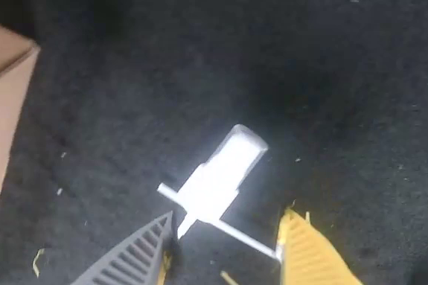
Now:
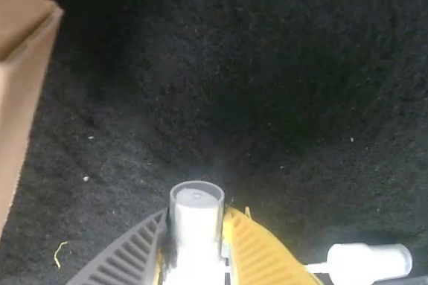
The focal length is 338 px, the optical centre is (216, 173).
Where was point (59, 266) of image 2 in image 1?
[37, 273]
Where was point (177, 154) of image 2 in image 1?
[141, 170]
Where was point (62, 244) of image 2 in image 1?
[39, 252]
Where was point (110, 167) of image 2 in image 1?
[81, 181]
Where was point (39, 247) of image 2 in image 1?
[19, 255]
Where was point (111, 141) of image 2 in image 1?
[81, 158]
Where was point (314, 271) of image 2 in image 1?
hidden
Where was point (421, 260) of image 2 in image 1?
[382, 275]
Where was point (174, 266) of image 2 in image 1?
hidden
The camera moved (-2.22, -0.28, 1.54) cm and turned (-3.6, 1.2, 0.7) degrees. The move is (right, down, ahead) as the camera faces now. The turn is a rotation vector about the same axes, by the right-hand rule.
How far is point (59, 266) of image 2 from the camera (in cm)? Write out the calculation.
Match in image 1: (37, 273)
Lens distortion: small
With the camera's turn undone = (37, 273) rotated by (3.6, -1.2, -0.7) degrees = (32, 253)
Shift in x = 32 - 59 = -27 px
Pixels from centre = 32 - 216 = -184 px
Depth = (focal length * move right - pixels from centre * move ahead) / shift = (338 * (-2.22) - (-184) * 1.54) / (-27) = (-750.36 - (-283.36)) / (-27) = -467 / (-27) = 17.3 cm
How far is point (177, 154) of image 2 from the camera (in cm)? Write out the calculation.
Match in image 1: (141, 170)
Lens distortion: small
With the camera's turn undone = (141, 170) rotated by (3.6, -1.2, -0.7) degrees = (133, 150)
Shift in x = 133 - 177 = -44 px
Pixels from centre = 133 - 216 = -83 px
Depth = (focal length * move right - pixels from centre * move ahead) / shift = (338 * (-2.22) - (-83) * 1.54) / (-44) = (-750.36 - (-127.82)) / (-44) = -622.54 / (-44) = 14.1 cm
